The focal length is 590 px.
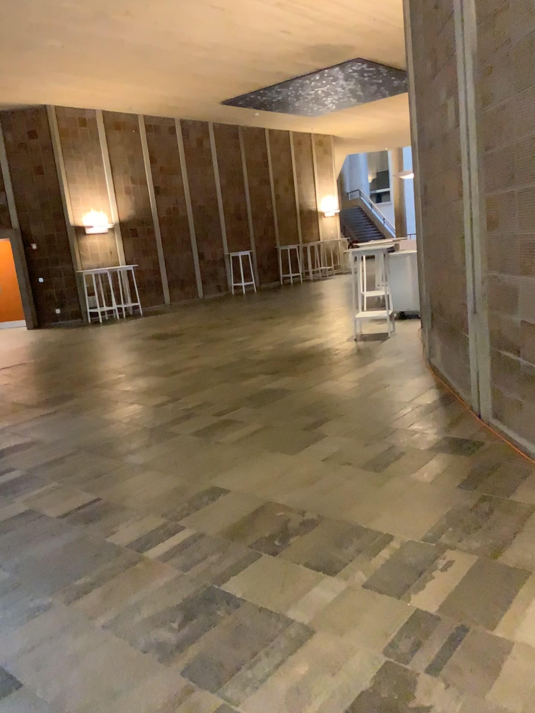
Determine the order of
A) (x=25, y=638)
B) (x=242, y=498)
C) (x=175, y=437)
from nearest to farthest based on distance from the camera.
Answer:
(x=25, y=638) < (x=242, y=498) < (x=175, y=437)

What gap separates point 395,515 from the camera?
117 inches

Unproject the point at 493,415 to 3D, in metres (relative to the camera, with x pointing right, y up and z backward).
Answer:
(1.55, -0.45, -4.02)

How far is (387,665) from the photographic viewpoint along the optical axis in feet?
6.50

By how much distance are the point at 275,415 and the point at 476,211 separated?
7.22 feet

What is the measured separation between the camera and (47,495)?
145 inches

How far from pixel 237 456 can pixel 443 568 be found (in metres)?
1.82

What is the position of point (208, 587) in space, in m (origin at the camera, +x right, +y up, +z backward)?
(-0.24, -1.02, -2.52)

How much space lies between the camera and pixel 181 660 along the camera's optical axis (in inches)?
82.9

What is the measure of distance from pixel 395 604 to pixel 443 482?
1.14m

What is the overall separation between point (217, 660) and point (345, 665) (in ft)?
1.48

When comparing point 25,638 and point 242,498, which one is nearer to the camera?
point 25,638

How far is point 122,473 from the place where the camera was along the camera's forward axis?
392 cm

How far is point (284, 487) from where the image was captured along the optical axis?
3465 mm

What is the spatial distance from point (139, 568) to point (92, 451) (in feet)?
6.03

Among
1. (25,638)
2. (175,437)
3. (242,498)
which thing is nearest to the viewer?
(25,638)

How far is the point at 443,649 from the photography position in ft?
6.63

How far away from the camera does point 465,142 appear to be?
12.2 ft

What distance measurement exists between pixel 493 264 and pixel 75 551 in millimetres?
2974

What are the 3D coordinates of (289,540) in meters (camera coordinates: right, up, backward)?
(0.11, -0.93, -2.85)

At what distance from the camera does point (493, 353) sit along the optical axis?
396cm

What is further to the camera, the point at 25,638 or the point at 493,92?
the point at 493,92
